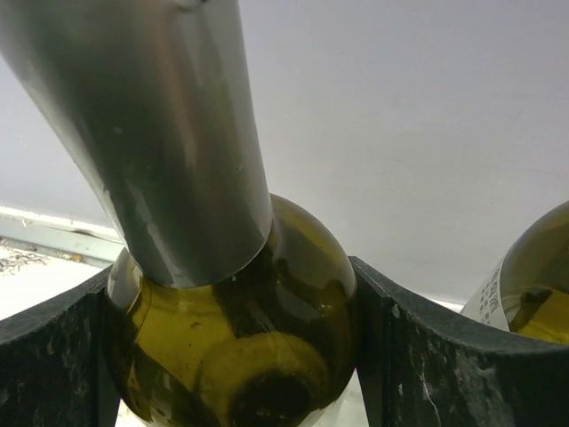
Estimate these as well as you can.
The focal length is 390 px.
[request] What's the distance between the gripper's fingertips and the dark green bottle at pixel column 232, row 316? Round it.
[reply] 7 centimetres
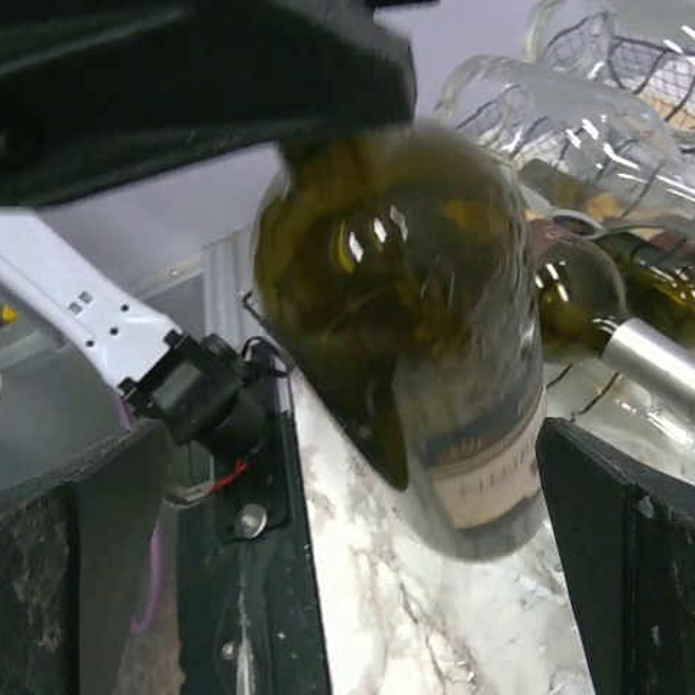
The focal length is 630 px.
[request] What's the distance between the gripper's fingertips and the wine bottle at pixel column 393, row 264? Round it.
[reply] 4 centimetres
